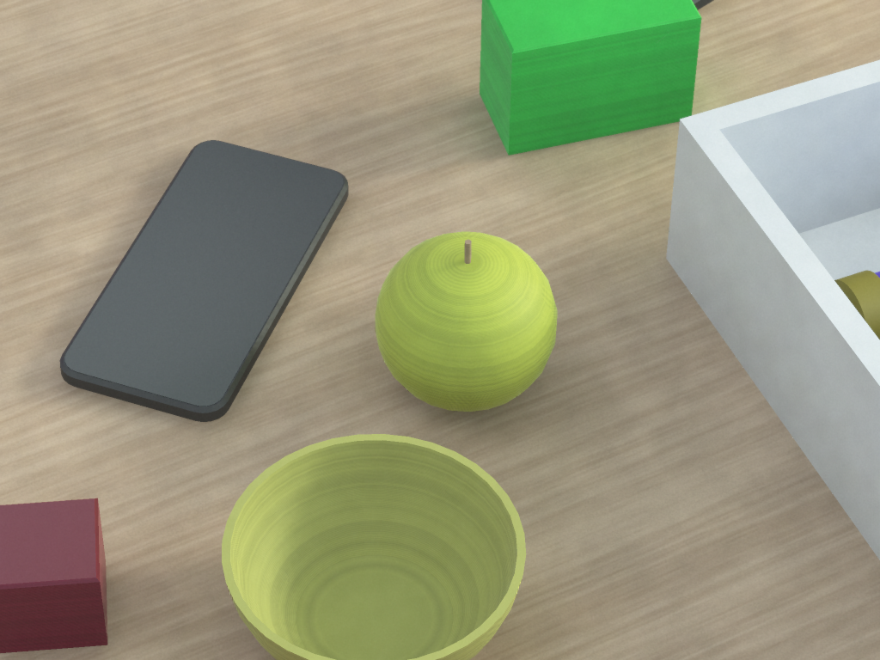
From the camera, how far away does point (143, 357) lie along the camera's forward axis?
105.1cm

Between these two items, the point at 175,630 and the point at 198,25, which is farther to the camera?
the point at 198,25

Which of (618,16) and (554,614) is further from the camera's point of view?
(618,16)

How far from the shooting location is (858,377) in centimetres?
96.9

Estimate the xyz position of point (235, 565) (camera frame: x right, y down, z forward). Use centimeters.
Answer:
(-7.1, 8.2, 94.8)

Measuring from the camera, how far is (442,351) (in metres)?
1.003

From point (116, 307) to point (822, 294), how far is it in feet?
0.911

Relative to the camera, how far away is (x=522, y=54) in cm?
110.6

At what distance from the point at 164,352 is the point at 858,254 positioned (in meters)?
0.282

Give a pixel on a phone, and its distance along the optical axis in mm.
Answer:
(205,281), 1080 mm

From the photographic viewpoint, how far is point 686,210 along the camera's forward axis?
3.510ft

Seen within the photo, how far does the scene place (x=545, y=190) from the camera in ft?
3.710

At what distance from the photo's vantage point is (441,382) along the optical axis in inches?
39.78

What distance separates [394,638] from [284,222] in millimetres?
212

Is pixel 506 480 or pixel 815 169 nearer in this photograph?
pixel 506 480

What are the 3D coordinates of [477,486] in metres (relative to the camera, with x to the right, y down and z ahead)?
(0.013, 0.056, 0.969)

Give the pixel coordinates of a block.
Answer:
(585, 68)

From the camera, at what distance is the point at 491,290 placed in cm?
100.4

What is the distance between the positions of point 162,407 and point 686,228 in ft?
0.710
